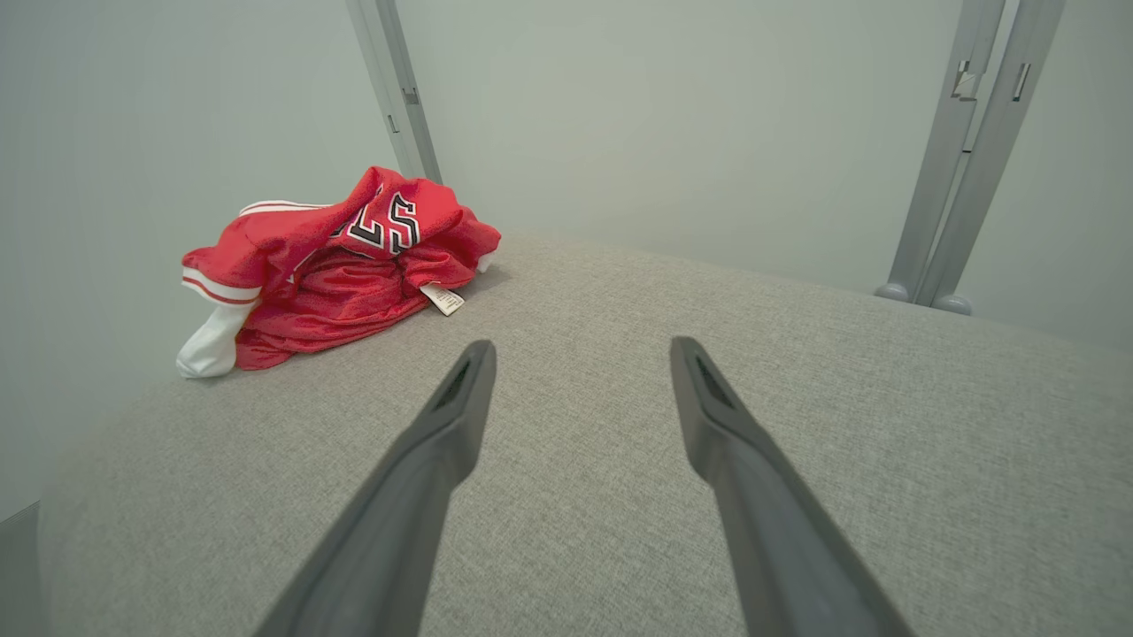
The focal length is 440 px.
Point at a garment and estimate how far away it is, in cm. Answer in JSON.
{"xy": [312, 272], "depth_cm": 33.7}
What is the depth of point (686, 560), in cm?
17.4
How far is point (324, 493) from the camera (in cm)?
23.2
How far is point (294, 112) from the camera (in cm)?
76.0
